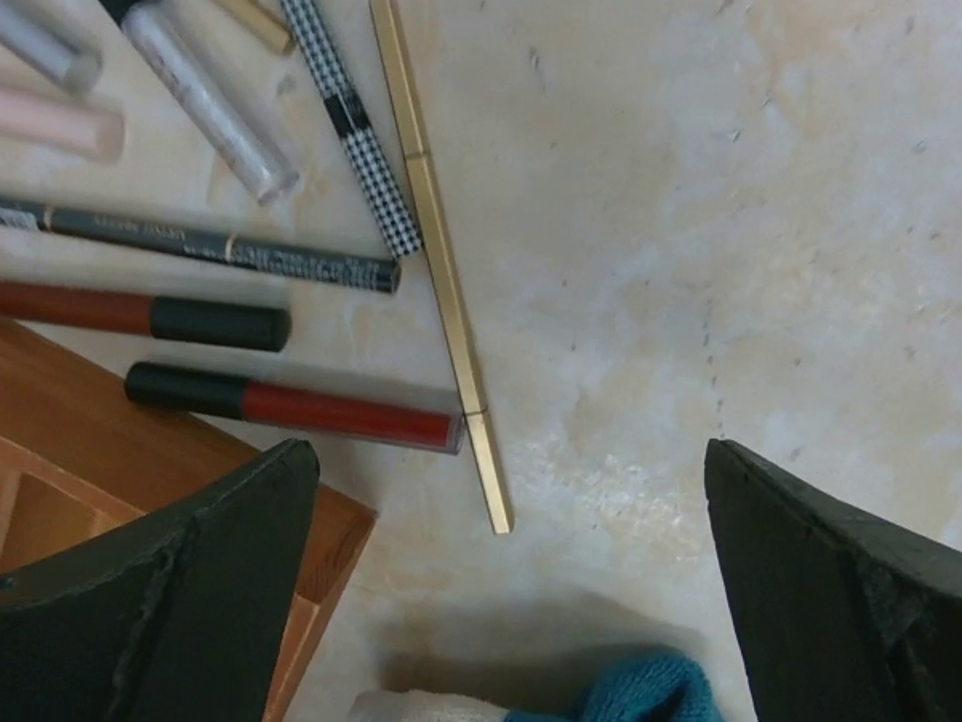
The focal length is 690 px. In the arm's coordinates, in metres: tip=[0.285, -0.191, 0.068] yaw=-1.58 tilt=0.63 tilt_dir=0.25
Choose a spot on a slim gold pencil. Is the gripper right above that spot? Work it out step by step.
Slim gold pencil: pixel (399, 76)
Where the gripper would land: (542, 377)
Offset right in the image: about -0.039 m
Offset up in the image: about 0.082 m
Image right, in the arm's axes = (cos(yaw), sin(yaw)) = (cos(-1.58), sin(-1.58)) = (-0.009, -1.000)
Image up, in the arm's axes = (-sin(yaw), cos(yaw)) = (1.000, -0.009)
Move = offset right * image right + offset up * image up = -0.039 * (-0.009, -1.000) + 0.082 * (1.000, -0.009) = (0.082, 0.038) m
New position = tip + move = (0.285, -0.191) + (0.082, 0.038) = (0.367, -0.153) m
Distance to move = sqrt(0.082^2 + 0.038^2) = 0.090 m
Lined up (within 0.02 m)? 0.090 >= 0.02, so no
